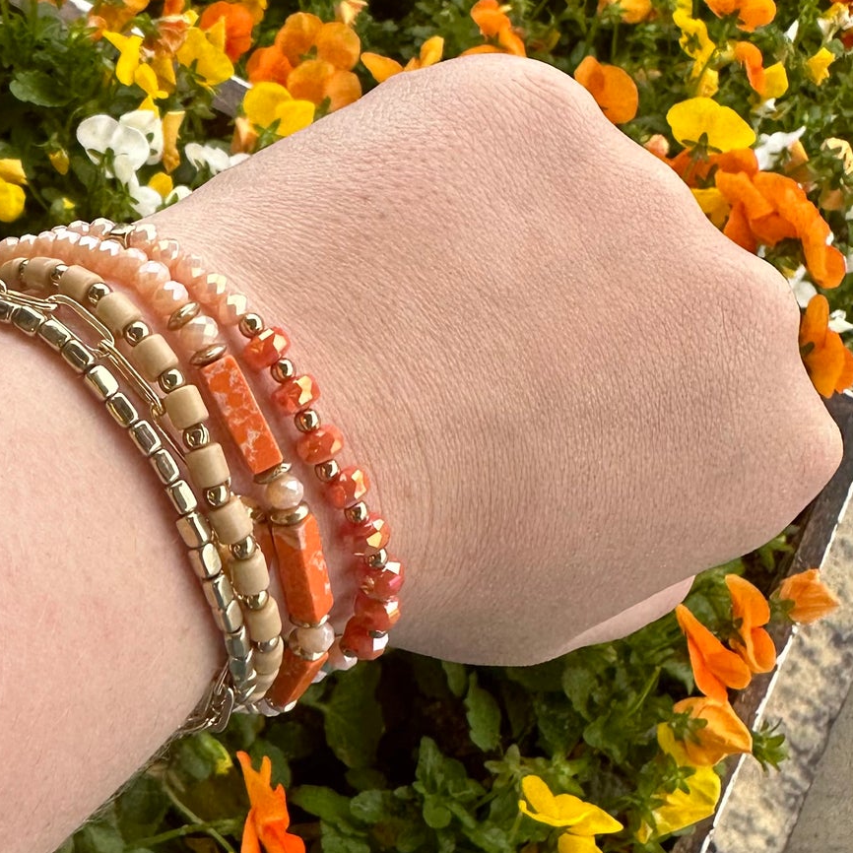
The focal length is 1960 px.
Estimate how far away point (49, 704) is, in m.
0.20
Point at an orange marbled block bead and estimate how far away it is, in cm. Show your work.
Position in the image: (241, 414)
Opposite edges: (215, 360), (268, 467)
Size in the image = √((268 - 215)² + (467 - 360)²) = 119 px
Physical size ≈ 1.4 cm
Distance from the camera = focal length × physical size / size in the image = 1960 × 1.4 / 119 = 23.1 cm
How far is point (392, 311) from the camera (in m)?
0.25
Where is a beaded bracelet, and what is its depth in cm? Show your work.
Position in the image: (253, 437)
Opposite edges: (102, 220), (381, 650)
Size in the image = √((381 - 102)² + (650 - 220)²) = 513 px
Physical size ≈ 6.0 cm
Distance from the camera = focal length × physical size / size in the image = 1960 × 6.0 / 513 = 22.9 cm
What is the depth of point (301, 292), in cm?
24.4
